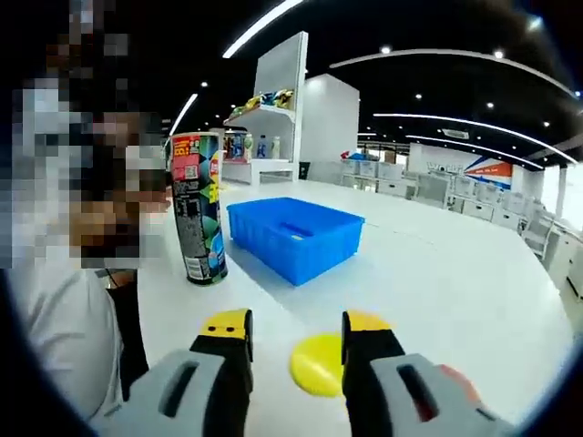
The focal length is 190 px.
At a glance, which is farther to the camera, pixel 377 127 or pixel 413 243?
pixel 377 127

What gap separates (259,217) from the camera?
430mm

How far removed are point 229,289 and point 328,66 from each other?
3674 millimetres

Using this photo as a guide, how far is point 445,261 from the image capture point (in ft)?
1.034

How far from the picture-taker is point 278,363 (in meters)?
0.138

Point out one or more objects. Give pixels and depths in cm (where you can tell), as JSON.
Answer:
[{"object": "broad white table", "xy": [436, 273], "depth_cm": 27.8}, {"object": "shallow blue plastic box", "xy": [297, 237]}, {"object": "round yellow plastic lid", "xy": [318, 365], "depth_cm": 13.1}]

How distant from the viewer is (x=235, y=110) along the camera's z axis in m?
1.451

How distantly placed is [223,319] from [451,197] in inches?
100.49

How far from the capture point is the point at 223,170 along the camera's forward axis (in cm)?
148.8

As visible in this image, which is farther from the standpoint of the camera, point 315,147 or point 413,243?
point 315,147

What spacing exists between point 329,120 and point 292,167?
6.532ft

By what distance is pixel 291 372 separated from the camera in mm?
127

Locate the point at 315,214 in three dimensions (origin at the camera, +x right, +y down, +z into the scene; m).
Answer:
(0.031, -0.010, 0.413)

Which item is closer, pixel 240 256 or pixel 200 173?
pixel 200 173

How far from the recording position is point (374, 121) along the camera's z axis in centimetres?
502.3

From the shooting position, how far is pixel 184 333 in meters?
0.152

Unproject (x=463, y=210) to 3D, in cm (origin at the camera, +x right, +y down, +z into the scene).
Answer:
(182.7, -9.4, 160.1)

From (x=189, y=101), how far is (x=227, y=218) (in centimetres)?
494.2
